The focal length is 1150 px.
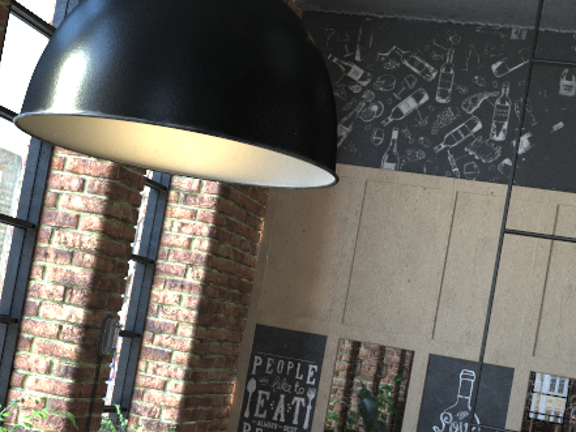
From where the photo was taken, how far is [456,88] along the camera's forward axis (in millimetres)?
5871

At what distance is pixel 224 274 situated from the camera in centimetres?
547

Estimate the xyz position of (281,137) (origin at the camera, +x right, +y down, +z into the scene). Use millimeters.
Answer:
(-11, -112, 1663)

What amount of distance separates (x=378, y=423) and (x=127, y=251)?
199cm

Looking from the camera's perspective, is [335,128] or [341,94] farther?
[341,94]

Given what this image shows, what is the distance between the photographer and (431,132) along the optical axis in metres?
5.87

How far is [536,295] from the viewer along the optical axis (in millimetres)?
5608

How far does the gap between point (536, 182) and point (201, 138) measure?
3853 millimetres

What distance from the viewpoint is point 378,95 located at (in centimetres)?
596

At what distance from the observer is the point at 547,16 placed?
18.4 feet

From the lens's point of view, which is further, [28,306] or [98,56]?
[28,306]

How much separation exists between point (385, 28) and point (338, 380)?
1.82 metres

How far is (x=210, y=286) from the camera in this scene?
17.3ft

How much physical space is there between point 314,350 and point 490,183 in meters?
1.20

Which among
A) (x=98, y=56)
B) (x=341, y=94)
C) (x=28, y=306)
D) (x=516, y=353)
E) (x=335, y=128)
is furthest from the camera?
(x=341, y=94)

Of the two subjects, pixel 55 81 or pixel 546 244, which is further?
pixel 546 244

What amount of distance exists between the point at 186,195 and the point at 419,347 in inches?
55.7

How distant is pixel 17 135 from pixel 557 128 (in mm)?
2868

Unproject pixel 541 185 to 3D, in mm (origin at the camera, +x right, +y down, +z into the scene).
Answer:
(1230, -143, 5703)

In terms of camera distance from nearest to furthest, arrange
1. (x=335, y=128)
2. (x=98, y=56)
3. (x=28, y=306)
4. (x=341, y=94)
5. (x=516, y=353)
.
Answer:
(x=98, y=56) < (x=335, y=128) < (x=28, y=306) < (x=516, y=353) < (x=341, y=94)

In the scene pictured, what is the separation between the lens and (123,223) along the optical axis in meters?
4.22

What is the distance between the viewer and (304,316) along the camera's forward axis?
19.3 feet

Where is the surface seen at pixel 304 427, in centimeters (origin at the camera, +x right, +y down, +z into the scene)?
(9, 107, 578)
